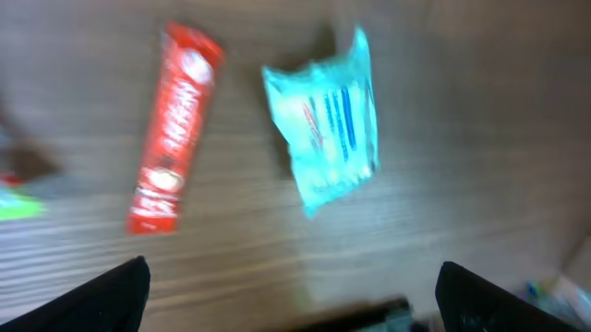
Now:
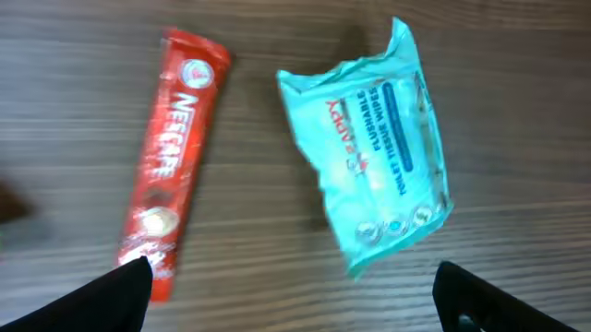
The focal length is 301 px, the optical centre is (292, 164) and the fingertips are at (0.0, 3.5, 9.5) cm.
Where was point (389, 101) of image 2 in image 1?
[344, 98]
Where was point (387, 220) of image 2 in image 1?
[335, 180]
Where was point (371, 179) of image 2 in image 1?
[327, 152]
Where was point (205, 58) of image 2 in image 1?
[203, 55]
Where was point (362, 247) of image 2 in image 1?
[317, 197]
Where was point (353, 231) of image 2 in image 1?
[311, 187]
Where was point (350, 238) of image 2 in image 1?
[309, 191]
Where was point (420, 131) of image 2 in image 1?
[364, 121]
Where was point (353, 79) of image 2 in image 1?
[320, 81]
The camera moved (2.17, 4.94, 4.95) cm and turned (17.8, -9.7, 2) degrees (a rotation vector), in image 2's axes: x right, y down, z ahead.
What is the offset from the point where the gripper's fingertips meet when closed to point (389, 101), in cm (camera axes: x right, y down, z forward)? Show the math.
Same point in image 1: (344, 98)
Lens distortion: small
Corrected for the turn = (344, 98) rotated by (-17.8, 9.7, -2) degrees = (397, 189)
Disparity in y = 189 − 101 = 88 px
Pixels from centre = 189 − 164 = 25 px
Depth = (focal length × move down − pixels from centre × move ahead) / disparity = (301 × 4.94 − 25 × 4.95) / 88 = (1486.94 − 123.75) / 88 = 1363.19 / 88 = 15.5 cm
Right of the camera = (x − centre x) × depth / focal length = (389 − 292) × 15.5 / 301 = 5.0 cm
Down from the camera = (y − centre y) × depth / focal length = (101 − 164) × 15.5 / 301 = -3.2 cm
Offset = (right, down, depth) − fingertips = (5.0, -3.2, 15.5) − (0.0, 3.5, 9.5) = (5.0, -6.7, 6.0) cm
Between the fingers? no
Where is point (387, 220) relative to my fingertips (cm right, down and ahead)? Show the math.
Same point in image 1: (335, 180)
Lens distortion: small
Corrected for the turn = (335, 180) rotated by (-17.8, 9.7, -2) degrees = (397, 279)
Disparity in y = 279 − 220 = 59 px
Pixels from centre = 279 − 164 = 115 px
Depth = (focal length × move down − pixels from centre × move ahead) / disparity = (301 × 4.94 − 115 × 4.95) / 59 = (1486.94 − 569.25) / 59 = 917.69 / 59 = 15.6 cm
Right of the camera = (x − centre x) × depth / focal length = (387 − 292) × 15.6 / 301 = 4.9 cm
Down from the camera = (y − centre y) × depth / focal length = (220 − 164) × 15.6 / 301 = 2.9 cm
Offset = (right, down, depth) − fingertips = (4.9, 2.9, 15.6) − (0.0, 3.5, 9.5) = (4.9, -0.6, 6.1) cm
Between the fingers? no
